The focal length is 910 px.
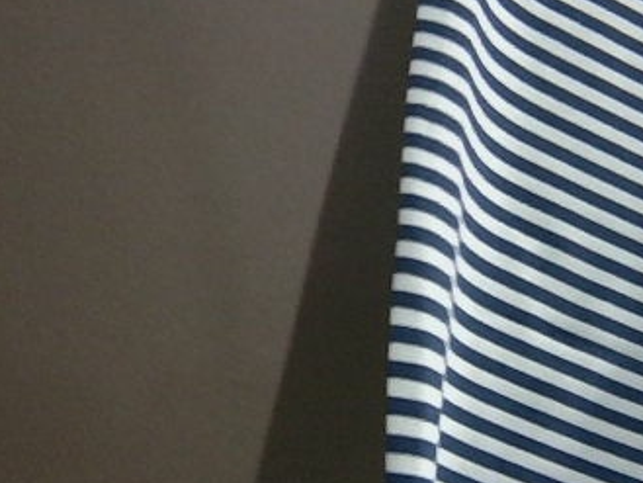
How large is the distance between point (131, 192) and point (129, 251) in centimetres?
1.3

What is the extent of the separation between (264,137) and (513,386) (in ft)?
0.273

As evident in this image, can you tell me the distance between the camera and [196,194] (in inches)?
7.75

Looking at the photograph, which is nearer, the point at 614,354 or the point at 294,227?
the point at 294,227

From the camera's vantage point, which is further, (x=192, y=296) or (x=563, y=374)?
(x=563, y=374)

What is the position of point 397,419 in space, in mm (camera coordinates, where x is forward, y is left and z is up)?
(189, -16, -37)

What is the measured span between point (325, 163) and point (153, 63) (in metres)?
0.043

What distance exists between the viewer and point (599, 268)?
0.227 meters

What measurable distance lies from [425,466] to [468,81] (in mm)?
89

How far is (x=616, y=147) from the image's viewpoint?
0.233 m

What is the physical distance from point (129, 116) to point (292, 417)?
74 millimetres

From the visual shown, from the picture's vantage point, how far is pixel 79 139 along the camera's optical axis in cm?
19.3

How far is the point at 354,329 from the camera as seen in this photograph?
20.3 centimetres

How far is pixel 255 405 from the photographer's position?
0.195m

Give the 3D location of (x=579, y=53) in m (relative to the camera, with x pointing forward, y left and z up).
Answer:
(0.234, -0.067, 0.049)

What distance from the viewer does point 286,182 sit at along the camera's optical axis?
20.1cm

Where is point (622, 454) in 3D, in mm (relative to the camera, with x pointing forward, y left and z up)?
(222, -74, -52)

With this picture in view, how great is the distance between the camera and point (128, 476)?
189 millimetres

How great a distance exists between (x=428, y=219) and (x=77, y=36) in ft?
0.281

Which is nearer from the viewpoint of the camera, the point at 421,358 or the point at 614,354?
the point at 421,358

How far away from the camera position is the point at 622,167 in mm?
233
